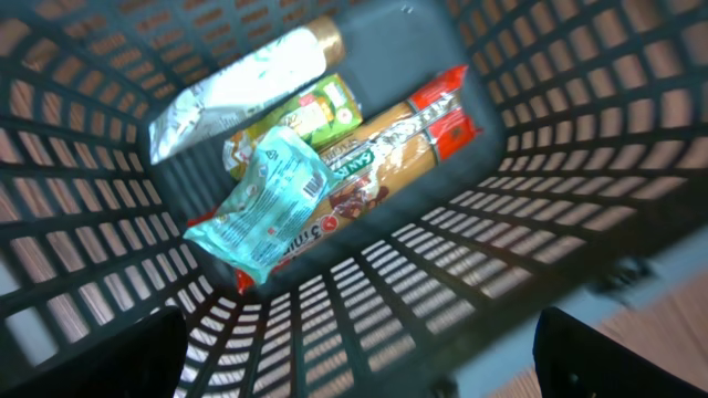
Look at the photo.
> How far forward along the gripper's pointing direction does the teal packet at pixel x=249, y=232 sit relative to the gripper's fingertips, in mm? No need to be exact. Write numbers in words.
two hundred four millimetres
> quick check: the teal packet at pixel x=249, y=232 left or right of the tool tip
left
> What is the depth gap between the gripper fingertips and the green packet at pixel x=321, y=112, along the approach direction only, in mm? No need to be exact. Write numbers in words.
two hundred seventy-three millimetres
